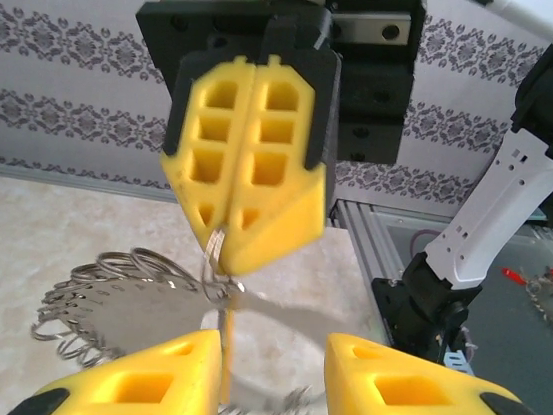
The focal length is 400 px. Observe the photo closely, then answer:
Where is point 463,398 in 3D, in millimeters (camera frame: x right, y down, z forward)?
(30, 31, 63)

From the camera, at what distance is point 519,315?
27.32 inches

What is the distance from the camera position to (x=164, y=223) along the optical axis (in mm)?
640

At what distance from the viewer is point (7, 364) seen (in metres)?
0.413

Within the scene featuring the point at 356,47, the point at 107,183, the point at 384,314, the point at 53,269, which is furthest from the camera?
the point at 107,183

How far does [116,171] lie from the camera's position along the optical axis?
74.0cm

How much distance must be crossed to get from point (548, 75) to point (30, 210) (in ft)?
2.205

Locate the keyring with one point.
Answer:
(109, 299)

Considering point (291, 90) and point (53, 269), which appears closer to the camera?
point (291, 90)

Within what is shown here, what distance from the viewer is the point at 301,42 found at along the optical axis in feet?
0.405

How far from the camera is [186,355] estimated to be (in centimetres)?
7.7

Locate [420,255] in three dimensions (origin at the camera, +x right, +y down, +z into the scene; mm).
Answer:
(192, 64, 527)

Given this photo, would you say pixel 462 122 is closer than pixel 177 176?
No

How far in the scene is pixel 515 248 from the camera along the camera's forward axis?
86.0cm

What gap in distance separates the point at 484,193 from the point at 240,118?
398 millimetres

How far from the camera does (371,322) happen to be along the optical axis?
59.5 cm

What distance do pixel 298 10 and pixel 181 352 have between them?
0.363ft

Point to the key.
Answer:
[225,355]

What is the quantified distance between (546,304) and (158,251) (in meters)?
0.702
